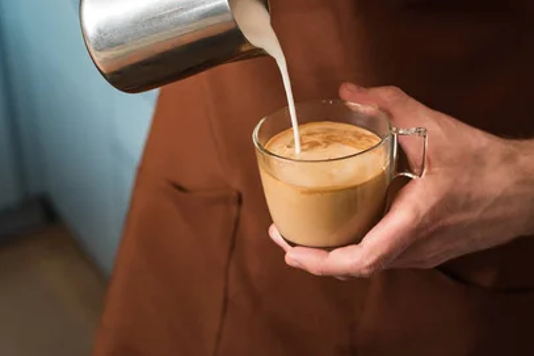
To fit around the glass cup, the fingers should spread 91 mm.
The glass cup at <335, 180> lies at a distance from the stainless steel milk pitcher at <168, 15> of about 140 mm.
